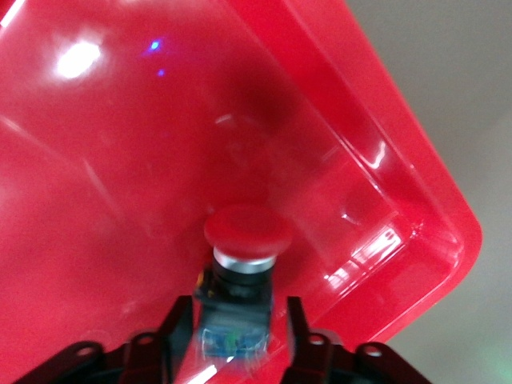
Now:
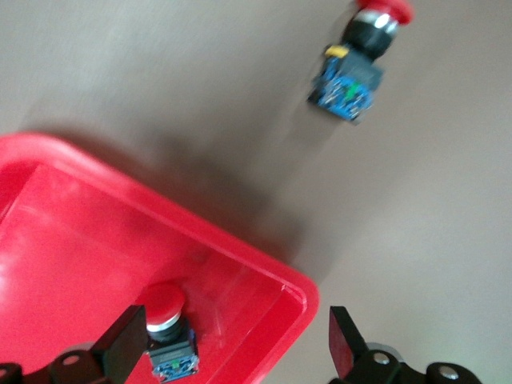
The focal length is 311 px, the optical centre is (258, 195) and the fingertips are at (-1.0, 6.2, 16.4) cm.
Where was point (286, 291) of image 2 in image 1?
[420, 241]
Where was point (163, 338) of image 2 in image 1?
[237, 287]
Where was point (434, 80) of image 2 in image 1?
out of view
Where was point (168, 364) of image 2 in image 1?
[225, 331]
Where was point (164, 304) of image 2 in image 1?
[260, 231]
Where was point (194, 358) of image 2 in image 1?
[264, 335]
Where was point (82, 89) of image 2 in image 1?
out of view
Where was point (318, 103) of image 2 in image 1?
out of view
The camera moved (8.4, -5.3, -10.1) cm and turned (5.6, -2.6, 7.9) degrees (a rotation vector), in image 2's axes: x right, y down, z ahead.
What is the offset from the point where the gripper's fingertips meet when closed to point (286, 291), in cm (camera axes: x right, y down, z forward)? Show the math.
In image 1: (420, 241)
Lens distortion: small
With the camera's turn undone = (420, 241) rotated by (-5.6, 2.6, -7.9) degrees = (448, 249)
Shift in x = 448 − 286 = 162 px
Pixels from centre = 448 − 258 = 190 px
Depth = (focal length × move right − pixels from centre × move ahead) ÷ shift = (311 × 8.4 − 190 × (-10.1)) ÷ 162 = (2612.4 − (-1919)) ÷ 162 = 4531.4 ÷ 162 = 28.0 cm
Right of the camera = (x − centre x) × depth ÷ focal length = (286 − 258) × 28.0 ÷ 311 = 2.5 cm
Down from the camera = (y − centre y) × depth ÷ focal length = (291 − 195) × 28.0 ÷ 311 = 8.6 cm
Offset = (right, down, depth) − fingertips = (2.5, 8.6, 28.0) − (-1.0, 6.2, 16.4) = (3.5, 2.4, 11.6) cm
Between the fingers? no
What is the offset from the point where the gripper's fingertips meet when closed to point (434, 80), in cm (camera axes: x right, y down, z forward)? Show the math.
In image 1: out of view, so can't triangulate
Depth by eye ≈ 25.1 cm
Right of the camera ≈ 14.4 cm
Down from the camera ≈ -9.4 cm
Offset = (right, down, depth) − fingertips = (14.4, -9.4, 25.1) − (-1.0, 6.2, 16.4) = (15.4, -15.6, 8.7) cm
Between the fingers? no
